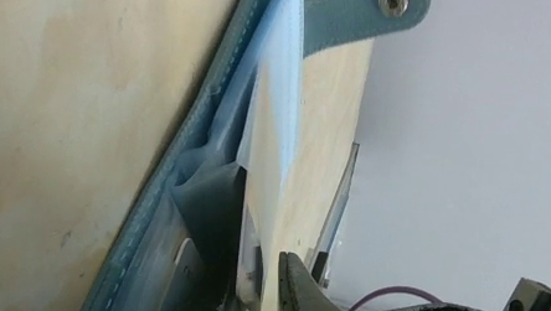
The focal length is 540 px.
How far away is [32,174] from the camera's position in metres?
0.070

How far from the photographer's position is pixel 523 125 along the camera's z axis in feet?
2.141

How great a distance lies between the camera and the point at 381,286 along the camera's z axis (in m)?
0.823

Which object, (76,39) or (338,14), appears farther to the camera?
(338,14)

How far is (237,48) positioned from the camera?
0.132 metres

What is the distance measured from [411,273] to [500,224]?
0.495 feet

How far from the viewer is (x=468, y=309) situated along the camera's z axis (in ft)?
0.580

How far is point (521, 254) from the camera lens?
731mm

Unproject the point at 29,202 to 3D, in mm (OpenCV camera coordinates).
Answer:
(-33, 6, 71)

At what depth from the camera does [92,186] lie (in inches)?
3.38

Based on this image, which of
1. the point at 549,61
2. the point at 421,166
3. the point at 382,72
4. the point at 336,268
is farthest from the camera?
the point at 336,268

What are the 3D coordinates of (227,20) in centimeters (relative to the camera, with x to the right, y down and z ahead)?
(-1.2, -3.2, 13.0)

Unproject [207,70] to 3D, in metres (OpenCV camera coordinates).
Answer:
(-0.016, -0.019, 0.125)

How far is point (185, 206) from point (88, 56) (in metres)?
0.044

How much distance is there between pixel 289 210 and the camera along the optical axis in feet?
0.962

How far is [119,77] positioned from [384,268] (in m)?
0.768

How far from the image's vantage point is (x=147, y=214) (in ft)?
0.338

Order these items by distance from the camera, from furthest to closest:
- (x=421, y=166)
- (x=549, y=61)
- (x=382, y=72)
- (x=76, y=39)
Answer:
(x=421, y=166) > (x=382, y=72) > (x=549, y=61) > (x=76, y=39)

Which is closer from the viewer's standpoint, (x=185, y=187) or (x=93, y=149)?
(x=93, y=149)

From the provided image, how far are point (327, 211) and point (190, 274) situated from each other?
41.4 centimetres

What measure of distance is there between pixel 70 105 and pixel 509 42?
624 millimetres

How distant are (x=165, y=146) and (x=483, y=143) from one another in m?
0.632

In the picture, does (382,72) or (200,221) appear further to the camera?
(382,72)
